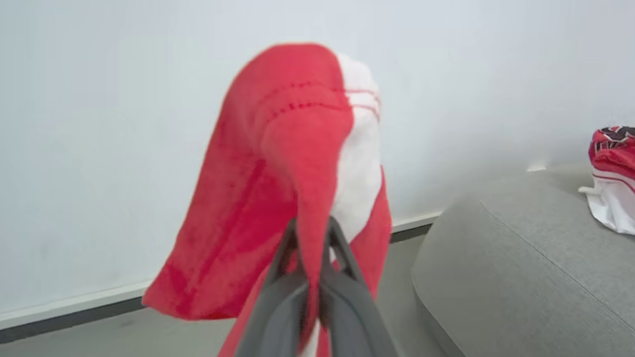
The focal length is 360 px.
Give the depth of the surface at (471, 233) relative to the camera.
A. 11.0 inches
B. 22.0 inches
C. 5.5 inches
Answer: B
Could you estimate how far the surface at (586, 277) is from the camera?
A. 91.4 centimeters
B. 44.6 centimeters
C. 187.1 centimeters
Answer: B
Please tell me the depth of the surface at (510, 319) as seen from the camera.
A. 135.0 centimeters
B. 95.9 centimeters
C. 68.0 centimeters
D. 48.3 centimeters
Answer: D
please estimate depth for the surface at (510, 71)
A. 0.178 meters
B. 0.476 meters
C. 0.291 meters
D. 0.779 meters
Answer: D
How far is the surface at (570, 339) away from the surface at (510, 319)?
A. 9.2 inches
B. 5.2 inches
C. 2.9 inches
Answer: C
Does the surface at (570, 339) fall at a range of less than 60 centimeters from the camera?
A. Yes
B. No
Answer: A
